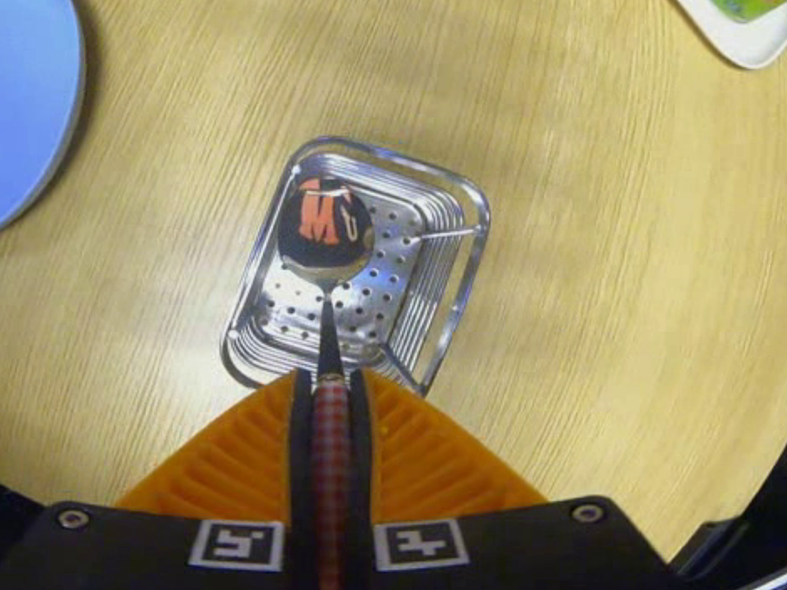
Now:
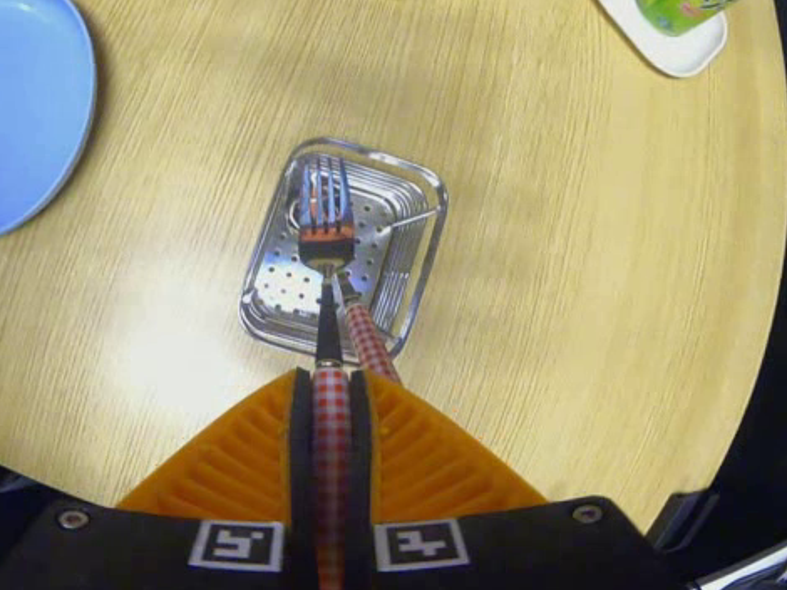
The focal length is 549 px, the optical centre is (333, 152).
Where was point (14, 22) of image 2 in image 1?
[0, 0]
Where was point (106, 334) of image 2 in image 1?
[93, 350]
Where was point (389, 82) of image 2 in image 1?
[422, 67]
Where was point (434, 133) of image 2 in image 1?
[474, 126]
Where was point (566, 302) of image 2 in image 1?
[617, 325]
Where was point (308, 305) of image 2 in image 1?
[316, 324]
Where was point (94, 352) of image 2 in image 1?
[80, 369]
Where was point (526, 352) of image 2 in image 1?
[568, 382]
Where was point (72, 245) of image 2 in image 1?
[58, 250]
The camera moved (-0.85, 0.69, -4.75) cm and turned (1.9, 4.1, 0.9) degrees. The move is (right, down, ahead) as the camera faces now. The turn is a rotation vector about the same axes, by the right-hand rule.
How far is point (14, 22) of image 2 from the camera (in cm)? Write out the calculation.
Match in image 1: (0, 0)
Lens distortion: too large to triangulate
Estimated depth ≈ 32.3 cm
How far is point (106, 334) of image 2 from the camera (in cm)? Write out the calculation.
Match in image 1: (93, 350)
Lens distortion: too large to triangulate
Estimated depth ≈ 28.2 cm
